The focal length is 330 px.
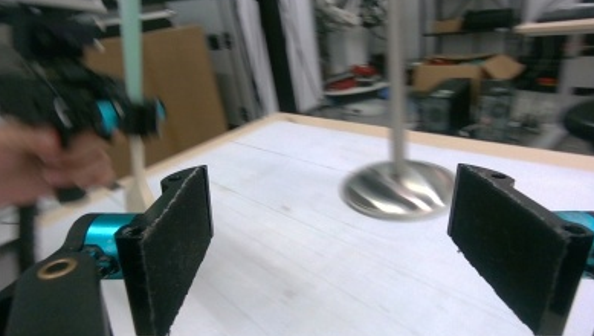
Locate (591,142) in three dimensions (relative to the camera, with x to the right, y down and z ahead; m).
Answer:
(0.830, -0.071, 0.931)

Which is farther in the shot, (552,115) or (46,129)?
(552,115)

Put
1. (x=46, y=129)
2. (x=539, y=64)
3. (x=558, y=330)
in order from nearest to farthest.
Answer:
1. (x=558, y=330)
2. (x=46, y=129)
3. (x=539, y=64)

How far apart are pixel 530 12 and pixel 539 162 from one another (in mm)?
2012

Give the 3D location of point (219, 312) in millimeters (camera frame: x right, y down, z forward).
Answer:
(-70, 129, 294)

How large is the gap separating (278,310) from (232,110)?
2.29 m

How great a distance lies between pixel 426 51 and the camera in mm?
3187

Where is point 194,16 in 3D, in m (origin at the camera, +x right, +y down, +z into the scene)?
(-0.703, -1.045, 2.284)

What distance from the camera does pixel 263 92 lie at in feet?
5.11

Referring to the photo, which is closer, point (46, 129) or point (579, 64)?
point (46, 129)

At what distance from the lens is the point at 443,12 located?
294.8cm

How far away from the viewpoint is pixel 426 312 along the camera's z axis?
258mm

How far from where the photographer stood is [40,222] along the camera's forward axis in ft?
1.70

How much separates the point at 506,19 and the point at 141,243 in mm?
3076

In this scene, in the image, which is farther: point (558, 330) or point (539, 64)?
point (539, 64)

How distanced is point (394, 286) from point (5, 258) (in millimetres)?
497

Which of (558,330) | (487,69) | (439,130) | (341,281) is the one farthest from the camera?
(487,69)

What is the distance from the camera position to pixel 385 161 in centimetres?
50.1

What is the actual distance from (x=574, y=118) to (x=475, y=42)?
2.24 m

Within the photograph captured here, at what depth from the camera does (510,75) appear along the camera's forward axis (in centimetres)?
218.3

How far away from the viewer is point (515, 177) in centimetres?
40.3

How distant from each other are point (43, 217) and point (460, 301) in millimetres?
605

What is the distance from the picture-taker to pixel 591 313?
23.5 cm
